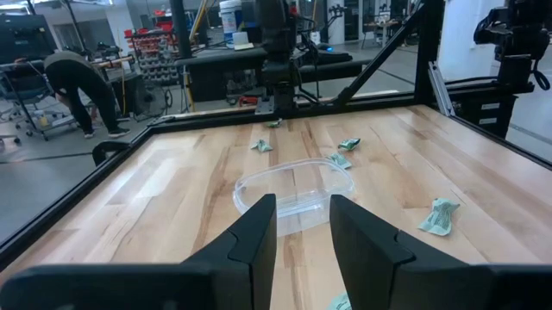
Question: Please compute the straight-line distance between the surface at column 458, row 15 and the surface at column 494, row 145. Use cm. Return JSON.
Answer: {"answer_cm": 299.7}

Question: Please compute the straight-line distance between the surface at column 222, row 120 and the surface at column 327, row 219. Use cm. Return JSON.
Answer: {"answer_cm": 44.3}

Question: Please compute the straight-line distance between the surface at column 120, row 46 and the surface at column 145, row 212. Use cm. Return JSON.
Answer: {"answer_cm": 381.3}

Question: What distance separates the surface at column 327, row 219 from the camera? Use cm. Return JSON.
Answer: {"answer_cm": 35.9}

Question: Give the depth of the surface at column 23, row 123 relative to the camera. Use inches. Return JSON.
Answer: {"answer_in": 132.6}

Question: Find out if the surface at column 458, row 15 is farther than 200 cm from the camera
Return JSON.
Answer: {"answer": true}

